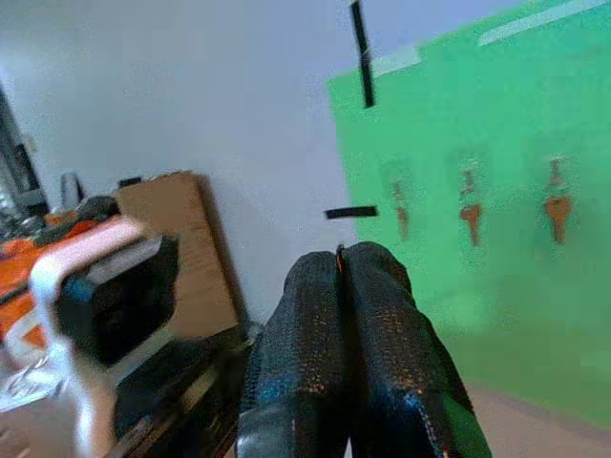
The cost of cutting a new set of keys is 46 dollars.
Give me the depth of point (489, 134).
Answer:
~40.3cm
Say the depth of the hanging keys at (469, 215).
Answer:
~44.3cm
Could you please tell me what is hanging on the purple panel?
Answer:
The panel is actually green, and keys are hanging on it.
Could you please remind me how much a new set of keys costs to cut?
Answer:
Cutting a new set of keys costs 46 dollars.
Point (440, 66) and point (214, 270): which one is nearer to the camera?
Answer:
point (440, 66)
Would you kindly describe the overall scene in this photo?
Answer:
Keys hang in a row against a bright green panel on a pale wall, with strips of black tape nearby. Dark gripper fingers reach in from the bottom of the view. On the left are a brown cardboard box, some blurry orange and dark items, and a blurred pink and black object close to the camera.
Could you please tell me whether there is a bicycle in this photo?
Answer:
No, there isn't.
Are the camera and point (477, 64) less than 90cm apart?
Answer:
yes
